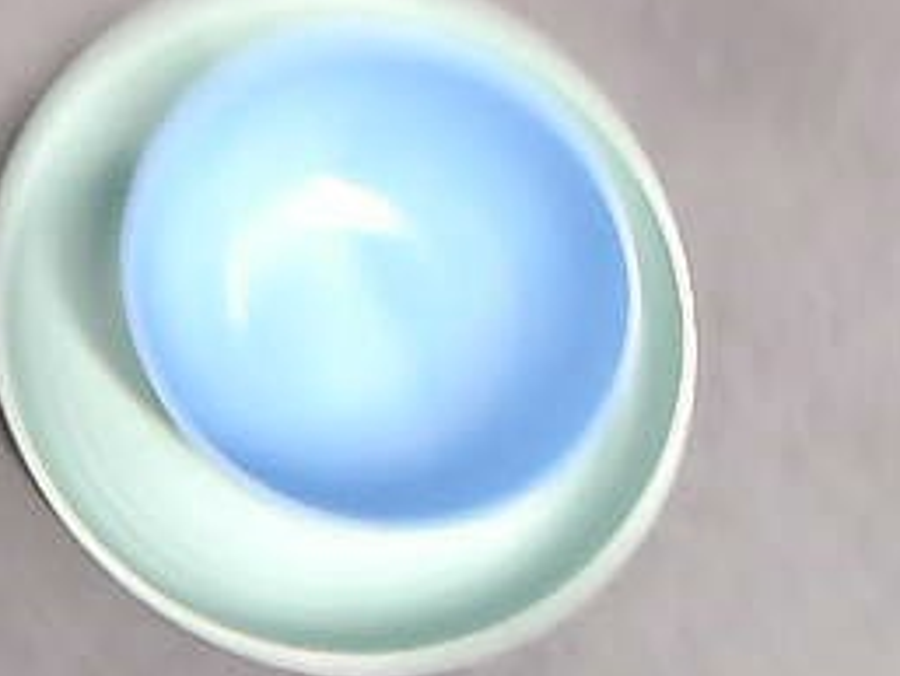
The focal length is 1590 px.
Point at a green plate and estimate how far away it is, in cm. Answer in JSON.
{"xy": [306, 590], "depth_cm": 43.8}
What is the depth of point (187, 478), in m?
0.443
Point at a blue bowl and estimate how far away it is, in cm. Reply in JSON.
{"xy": [376, 239], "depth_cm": 47.3}
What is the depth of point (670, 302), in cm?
48.0
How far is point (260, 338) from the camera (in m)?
0.460
